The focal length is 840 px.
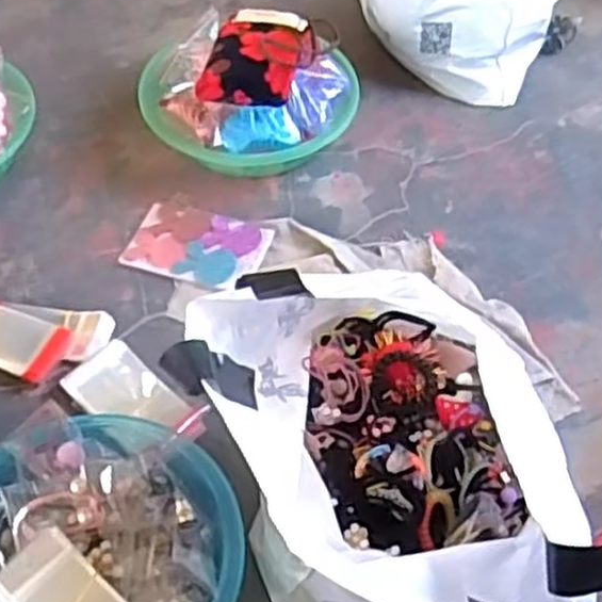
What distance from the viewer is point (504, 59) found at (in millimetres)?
1051

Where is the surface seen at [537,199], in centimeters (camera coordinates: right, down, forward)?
(27.4, -11.7, 95.5)

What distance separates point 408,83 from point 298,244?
333 millimetres

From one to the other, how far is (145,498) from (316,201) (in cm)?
41.9

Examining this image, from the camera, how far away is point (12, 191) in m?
0.94

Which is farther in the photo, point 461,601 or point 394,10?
point 394,10

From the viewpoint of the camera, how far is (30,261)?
35.12 inches

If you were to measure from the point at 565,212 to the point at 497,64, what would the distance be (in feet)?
0.74

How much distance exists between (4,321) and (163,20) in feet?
1.78

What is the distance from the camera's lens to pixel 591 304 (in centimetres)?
87.0

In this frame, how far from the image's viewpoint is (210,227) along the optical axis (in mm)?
909

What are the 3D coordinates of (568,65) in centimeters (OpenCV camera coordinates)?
(36.1, -31.8, 111.0)

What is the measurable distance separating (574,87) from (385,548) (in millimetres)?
722

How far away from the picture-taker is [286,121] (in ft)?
2.99

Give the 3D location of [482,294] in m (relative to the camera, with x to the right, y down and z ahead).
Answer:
(0.189, -0.007, 0.867)

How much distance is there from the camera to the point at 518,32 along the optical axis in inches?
41.64

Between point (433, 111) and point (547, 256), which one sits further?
point (433, 111)

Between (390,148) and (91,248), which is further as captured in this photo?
(390,148)

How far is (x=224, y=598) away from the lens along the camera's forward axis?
2.006 ft

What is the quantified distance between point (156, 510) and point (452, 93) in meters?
0.67

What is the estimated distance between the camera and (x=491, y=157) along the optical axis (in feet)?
3.29

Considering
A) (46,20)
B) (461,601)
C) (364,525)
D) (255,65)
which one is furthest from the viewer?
(46,20)

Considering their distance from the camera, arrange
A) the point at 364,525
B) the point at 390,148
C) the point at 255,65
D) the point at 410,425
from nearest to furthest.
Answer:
the point at 364,525, the point at 410,425, the point at 255,65, the point at 390,148
